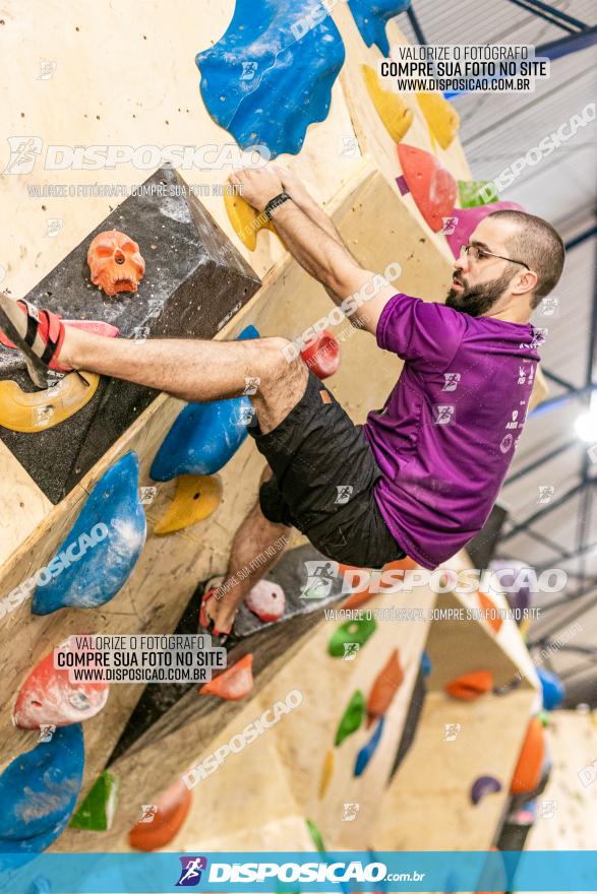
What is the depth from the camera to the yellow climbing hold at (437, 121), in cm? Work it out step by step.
Edges: (423, 92), (446, 150)
Physical size across the view ≈ 24.7 cm
Apparent size = √((446 − 423)² + (150 − 92)²) = 62 px
Focal length ≈ 1020 px
Distance from the camera = focal length × physical size / apparent size = 1020 × 24.7 / 62 = 406.4 cm
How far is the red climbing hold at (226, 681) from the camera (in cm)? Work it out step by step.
Edges: (200, 693), (252, 657)
Physical size across the view ≈ 22.0 cm
Apparent size = √((252 − 200)² + (693 − 657)²) = 63 px
Distance from the camera = focal length × physical size / apparent size = 1020 × 22.0 / 63 = 356.2 cm
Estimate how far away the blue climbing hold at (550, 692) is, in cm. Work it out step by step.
Edges: (542, 668), (549, 711)
Physical size across the view ≈ 29.3 cm
Apparent size = √((549 − 542)² + (711 − 668)²) = 44 px
Distance from the camera = focal length × physical size / apparent size = 1020 × 29.3 / 44 = 679.2 cm
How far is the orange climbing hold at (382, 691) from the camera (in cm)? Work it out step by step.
Edges: (399, 655), (367, 720)
Physical size across the view ≈ 34.9 cm
Apparent size = √((399 − 367)² + (720 − 655)²) = 72 px
Distance from the camera = focal length × physical size / apparent size = 1020 × 34.9 / 72 = 494.4 cm
